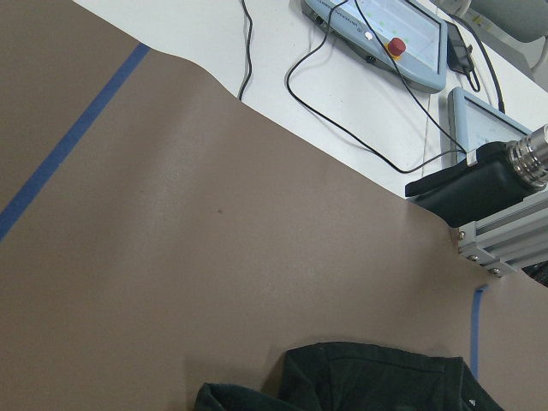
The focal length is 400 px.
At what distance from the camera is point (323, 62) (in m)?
0.641

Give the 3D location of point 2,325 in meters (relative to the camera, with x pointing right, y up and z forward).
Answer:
(-0.155, -0.067, 0.226)

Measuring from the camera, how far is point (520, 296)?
1.468 ft

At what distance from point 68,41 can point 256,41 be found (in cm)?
32.3

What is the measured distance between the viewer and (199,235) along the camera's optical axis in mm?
304

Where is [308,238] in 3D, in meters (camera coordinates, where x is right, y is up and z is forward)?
(0.030, -0.027, 0.349)

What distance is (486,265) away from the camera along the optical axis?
1.397 ft

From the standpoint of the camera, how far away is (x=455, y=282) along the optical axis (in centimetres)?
40.8

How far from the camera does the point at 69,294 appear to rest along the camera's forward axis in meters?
0.248

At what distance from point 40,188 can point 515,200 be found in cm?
41.8

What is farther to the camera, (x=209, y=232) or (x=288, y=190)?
(x=288, y=190)

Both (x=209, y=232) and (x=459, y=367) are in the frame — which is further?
(x=459, y=367)

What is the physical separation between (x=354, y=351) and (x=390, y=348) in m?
0.037

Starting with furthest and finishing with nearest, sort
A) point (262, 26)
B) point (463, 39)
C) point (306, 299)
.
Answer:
point (463, 39) → point (262, 26) → point (306, 299)

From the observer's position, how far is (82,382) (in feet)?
0.763

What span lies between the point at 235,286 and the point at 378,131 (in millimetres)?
425

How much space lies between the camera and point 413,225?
0.415 metres

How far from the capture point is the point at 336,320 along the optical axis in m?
0.329

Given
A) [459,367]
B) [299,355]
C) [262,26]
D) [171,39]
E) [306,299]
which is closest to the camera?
[299,355]

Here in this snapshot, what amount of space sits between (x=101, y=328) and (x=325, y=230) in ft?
0.652

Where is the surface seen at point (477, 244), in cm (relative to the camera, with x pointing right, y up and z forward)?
(20.7, -3.7, 40.7)

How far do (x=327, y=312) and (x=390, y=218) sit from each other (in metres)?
0.131

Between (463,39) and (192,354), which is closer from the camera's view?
(192,354)
